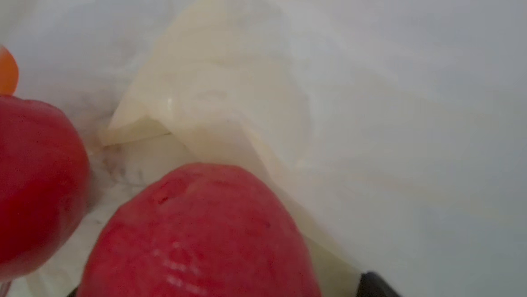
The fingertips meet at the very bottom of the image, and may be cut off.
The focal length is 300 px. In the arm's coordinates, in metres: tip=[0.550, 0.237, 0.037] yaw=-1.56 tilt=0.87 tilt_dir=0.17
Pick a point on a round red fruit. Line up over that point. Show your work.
Round red fruit: pixel (195, 275)
Where the gripper would land: (237, 291)
Gap right in the picture ≈ -0.003 m
Gap up in the picture ≈ 0.006 m
Picture right, in the arm's axes = (cos(yaw), sin(yaw)) = (cos(-1.56), sin(-1.56)) = (0.011, -1.000)
Picture up, in the arm's axes = (-sin(yaw), cos(yaw)) = (1.000, 0.011)
Move = gap right * picture right + gap up * picture up = -0.003 * (0.011, -1.000) + 0.006 * (1.000, 0.011) = (0.006, 0.003) m
Goal = tip + move = (0.550, 0.237) + (0.006, 0.003) = (0.556, 0.240) m
Distance to move = sqrt(0.006^2 + 0.003^2) = 0.007 m
Lined up already (within 0.02 m)? 0.007 < 0.02, so yes
